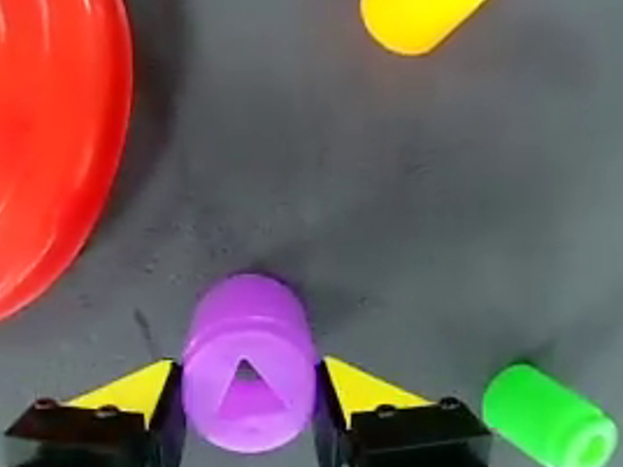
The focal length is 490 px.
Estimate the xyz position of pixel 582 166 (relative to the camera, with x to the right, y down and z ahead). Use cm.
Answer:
(10.7, -2.4, 17.1)

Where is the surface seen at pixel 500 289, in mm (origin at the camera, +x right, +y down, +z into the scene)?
(69, 21, 170)

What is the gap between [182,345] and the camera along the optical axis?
156 millimetres

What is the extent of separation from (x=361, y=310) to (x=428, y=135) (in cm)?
6.3

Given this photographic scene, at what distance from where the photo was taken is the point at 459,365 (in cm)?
17.0

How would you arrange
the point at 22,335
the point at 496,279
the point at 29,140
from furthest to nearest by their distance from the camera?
the point at 496,279 > the point at 22,335 > the point at 29,140

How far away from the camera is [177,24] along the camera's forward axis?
147 millimetres

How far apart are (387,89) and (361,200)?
3.8cm

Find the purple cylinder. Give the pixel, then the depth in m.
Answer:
[249,365], 0.105 m

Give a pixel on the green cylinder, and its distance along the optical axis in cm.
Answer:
[549, 421], 13.7 cm

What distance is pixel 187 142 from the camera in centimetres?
15.0

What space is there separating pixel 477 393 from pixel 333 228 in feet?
0.280

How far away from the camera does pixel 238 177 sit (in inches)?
6.05

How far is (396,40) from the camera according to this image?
0.151 metres

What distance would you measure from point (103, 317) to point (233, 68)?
0.093m

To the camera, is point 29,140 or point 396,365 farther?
point 396,365

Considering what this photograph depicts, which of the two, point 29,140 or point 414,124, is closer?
point 29,140

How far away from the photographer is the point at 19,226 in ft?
0.403

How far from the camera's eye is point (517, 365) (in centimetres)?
17.3
